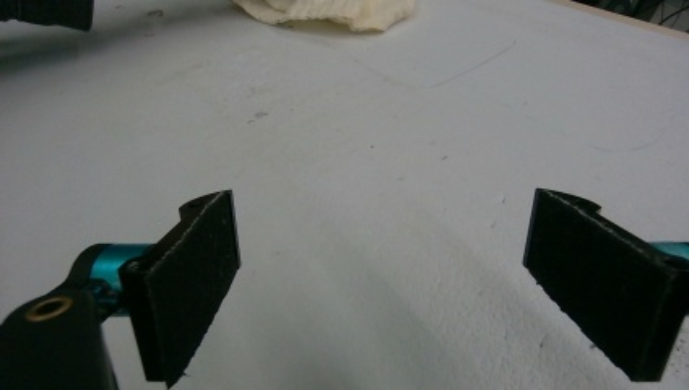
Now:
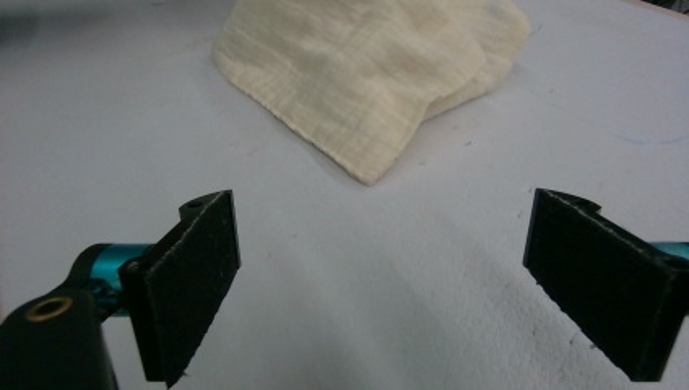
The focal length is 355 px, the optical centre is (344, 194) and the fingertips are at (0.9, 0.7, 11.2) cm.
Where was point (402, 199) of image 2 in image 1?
[382, 213]
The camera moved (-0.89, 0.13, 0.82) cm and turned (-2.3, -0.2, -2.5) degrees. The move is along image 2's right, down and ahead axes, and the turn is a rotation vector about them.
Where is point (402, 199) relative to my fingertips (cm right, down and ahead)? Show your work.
In image 1: (382, 213)
Lens distortion: small
With the camera's turn undone = (382, 213) rotated by (2.3, 0.2, 2.5) degrees = (383, 200)
Shift in x = 383 − 402 = -19 px
Pixels from centre = 383 − 344 = 39 px
Depth = (focal length × move right − pixels from centre × move ahead) / shift = (355 × (-0.89) − 39 × 0.82) / (-19) = (-315.95 − 31.98) / (-19) = -347.93 / (-19) = 18.3 cm
Right of the camera = (x − centre x) × depth / focal length = (402 − 344) × 18.3 / 355 = 3.0 cm
Down from the camera = (y − centre y) × depth / focal length = (199 − 194) × 18.3 / 355 = 0.3 cm
From the fingertips = (right, down, depth) − fingertips = (3.0, 0.3, 18.3) − (0.9, 0.7, 11.2) = (2.1, -0.4, 7.1) cm
Between the fingers? no
